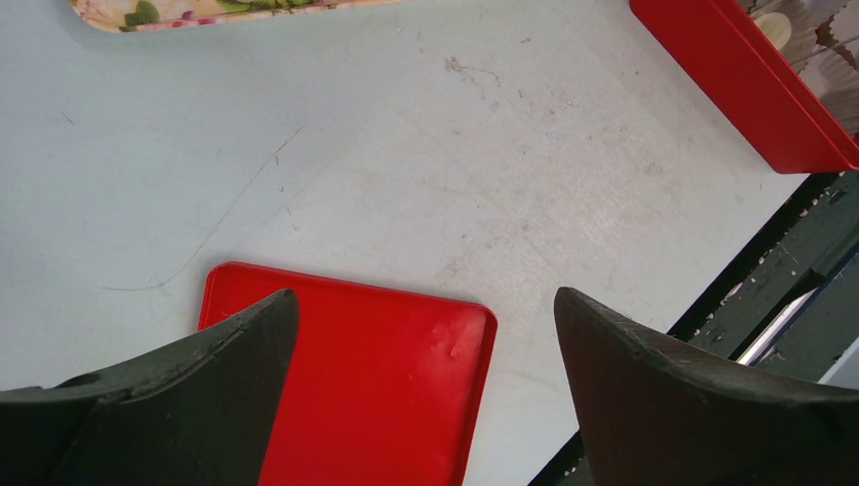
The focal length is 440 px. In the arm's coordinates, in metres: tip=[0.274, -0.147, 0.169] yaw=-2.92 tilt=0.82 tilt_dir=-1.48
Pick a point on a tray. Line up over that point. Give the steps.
Tray: at (380, 402)
Going straight down, the gripper lands at: (397, 251)
Gap right in the image: about -0.014 m
Gap up in the image: about -0.111 m
Image right, in the arm's axes = (cos(yaw), sin(yaw)) = (cos(-2.92), sin(-2.92)) = (-0.976, -0.220)
Image up, in the arm's axes = (-sin(yaw), cos(yaw)) = (0.220, -0.976)
Move = gap right * image right + gap up * image up = -0.014 * (-0.976, -0.220) + (-0.111) * (0.220, -0.976) = (-0.011, 0.111) m
Target = tip + move = (0.274, -0.147) + (-0.011, 0.111) = (0.263, -0.036) m
Length of the move = sqrt((-0.011)^2 + 0.111^2) = 0.112 m
Lined up before moving (within 0.02 m)? 0.112 >= 0.02, so no
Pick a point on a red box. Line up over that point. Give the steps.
Red box: at (705, 30)
Going straight down, the gripper lands at: (397, 251)
Gap right in the image: about 0.206 m
Gap up in the image: about 0.148 m
Image right, in the arm's axes = (cos(yaw), sin(yaw)) = (cos(-2.92), sin(-2.92)) = (-0.976, -0.220)
Image up, in the arm's axes = (-sin(yaw), cos(yaw)) = (0.220, -0.976)
Move = gap right * image right + gap up * image up = 0.206 * (-0.976, -0.220) + 0.148 * (0.220, -0.976) = (-0.168, -0.190) m
Target = tip + move = (0.274, -0.147) + (-0.168, -0.190) = (0.106, -0.337) m
Length of the move = sqrt((-0.168)^2 + (-0.190)^2) = 0.254 m
Lined up before moving (within 0.02 m)? 0.254 >= 0.02, so no
